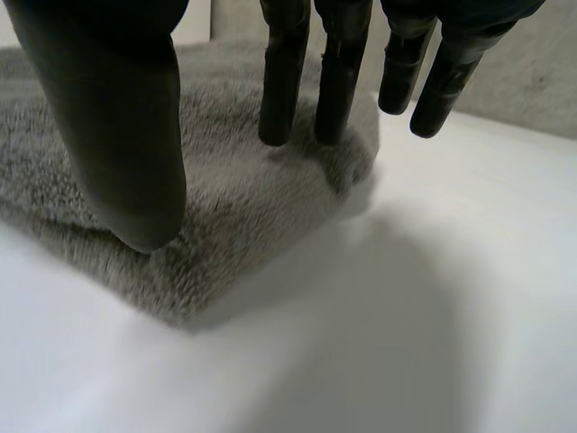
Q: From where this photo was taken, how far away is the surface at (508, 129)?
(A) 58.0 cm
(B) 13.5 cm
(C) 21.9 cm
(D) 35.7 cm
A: A
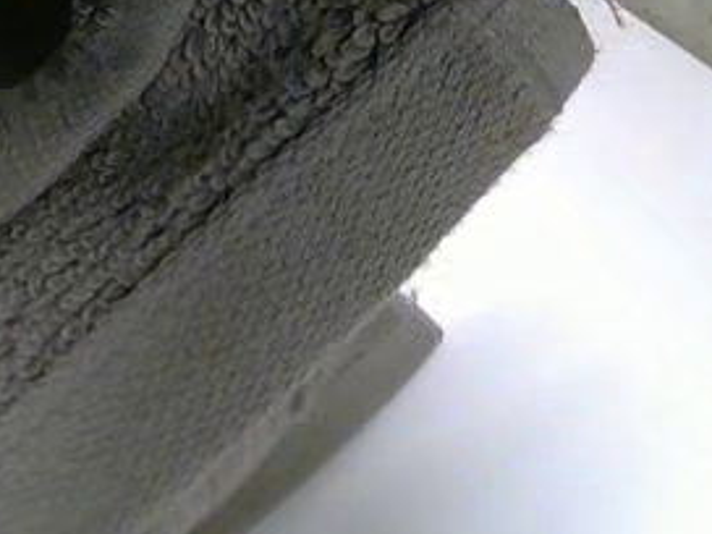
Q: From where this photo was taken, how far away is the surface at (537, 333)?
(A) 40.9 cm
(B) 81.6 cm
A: A
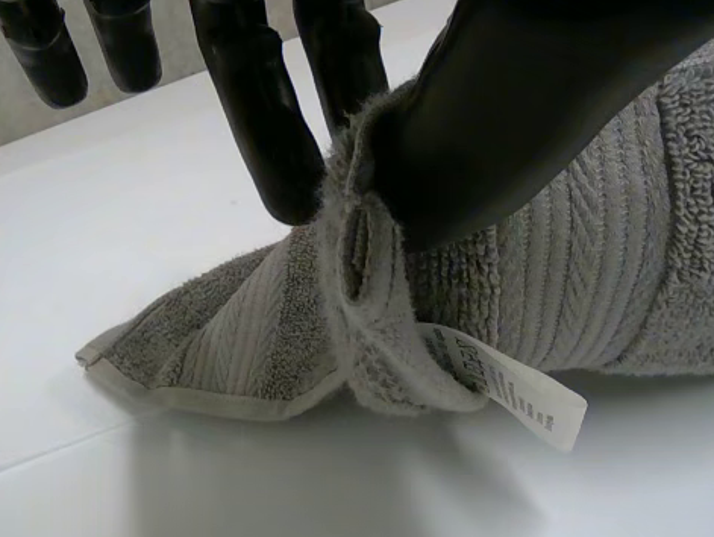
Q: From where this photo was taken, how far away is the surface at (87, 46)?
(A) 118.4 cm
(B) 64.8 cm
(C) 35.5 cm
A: B
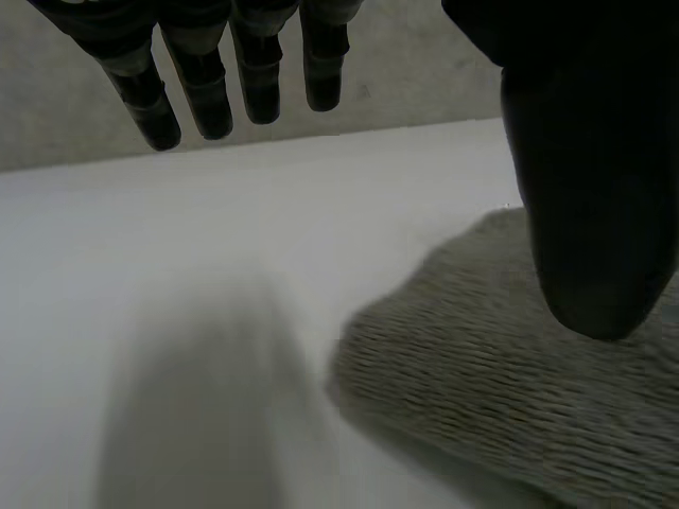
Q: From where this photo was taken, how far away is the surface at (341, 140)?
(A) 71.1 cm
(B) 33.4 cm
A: A
